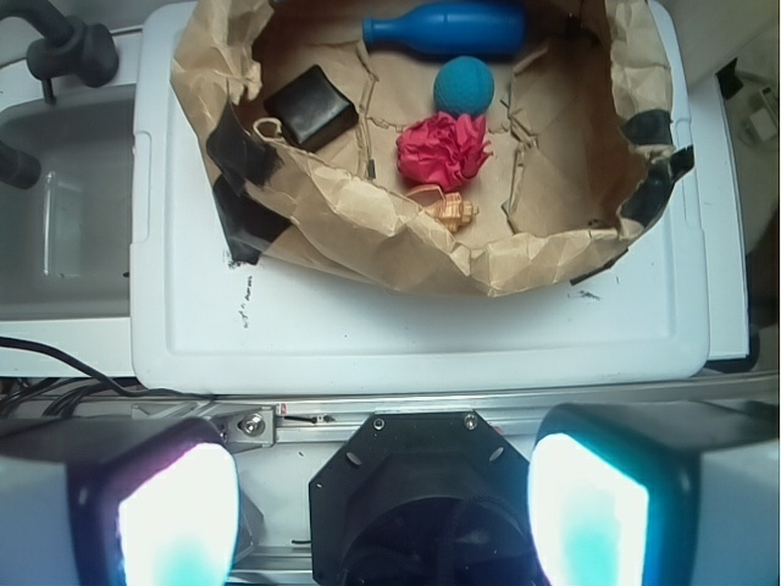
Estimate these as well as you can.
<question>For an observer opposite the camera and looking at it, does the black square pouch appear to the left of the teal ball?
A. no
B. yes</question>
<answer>A</answer>
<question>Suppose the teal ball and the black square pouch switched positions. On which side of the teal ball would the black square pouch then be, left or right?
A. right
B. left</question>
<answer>A</answer>
